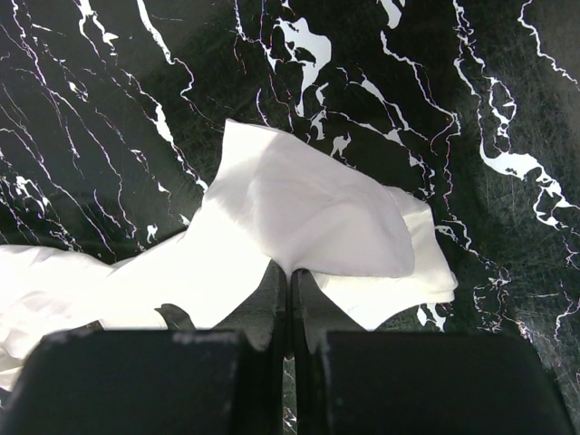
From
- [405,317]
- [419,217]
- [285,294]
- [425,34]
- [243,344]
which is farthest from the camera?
[405,317]

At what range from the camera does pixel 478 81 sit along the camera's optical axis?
0.19 meters

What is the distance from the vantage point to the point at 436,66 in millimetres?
197

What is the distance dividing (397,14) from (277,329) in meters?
0.19

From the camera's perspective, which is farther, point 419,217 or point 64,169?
point 64,169

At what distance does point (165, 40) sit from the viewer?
0.24 meters

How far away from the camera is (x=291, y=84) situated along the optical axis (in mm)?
226

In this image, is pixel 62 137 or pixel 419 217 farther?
pixel 62 137

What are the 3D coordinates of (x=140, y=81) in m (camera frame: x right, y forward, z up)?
(-0.113, 0.259, 0.103)

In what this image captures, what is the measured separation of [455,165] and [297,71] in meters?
0.11

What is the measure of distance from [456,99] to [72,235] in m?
0.36

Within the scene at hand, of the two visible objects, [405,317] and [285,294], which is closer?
[285,294]

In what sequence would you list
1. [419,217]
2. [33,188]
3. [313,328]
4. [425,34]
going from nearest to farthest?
1. [313,328]
2. [425,34]
3. [419,217]
4. [33,188]

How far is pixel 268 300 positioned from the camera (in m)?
0.10

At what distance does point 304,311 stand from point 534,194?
7.40 inches

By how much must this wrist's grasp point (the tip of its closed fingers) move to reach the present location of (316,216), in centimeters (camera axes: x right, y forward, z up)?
(1.3, 1.7, 2.2)

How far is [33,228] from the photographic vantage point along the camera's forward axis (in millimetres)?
372

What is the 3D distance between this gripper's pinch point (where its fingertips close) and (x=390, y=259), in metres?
0.06

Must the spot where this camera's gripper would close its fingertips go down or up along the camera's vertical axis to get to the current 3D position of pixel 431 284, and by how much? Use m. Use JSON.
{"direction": "down", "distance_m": 0.021}

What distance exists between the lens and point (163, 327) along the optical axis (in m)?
0.35

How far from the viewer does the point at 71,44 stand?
264 mm

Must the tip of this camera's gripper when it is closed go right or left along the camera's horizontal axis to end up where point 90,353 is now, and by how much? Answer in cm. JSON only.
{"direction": "left", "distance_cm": 1.7}

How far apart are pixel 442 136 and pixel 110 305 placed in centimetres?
33.0

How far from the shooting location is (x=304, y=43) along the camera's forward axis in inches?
8.40

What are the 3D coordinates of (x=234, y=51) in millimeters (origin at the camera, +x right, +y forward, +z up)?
(-38, 229, 110)

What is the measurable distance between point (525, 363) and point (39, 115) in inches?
14.87

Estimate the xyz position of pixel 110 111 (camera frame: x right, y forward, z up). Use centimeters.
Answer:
(-14.5, 27.8, 8.7)
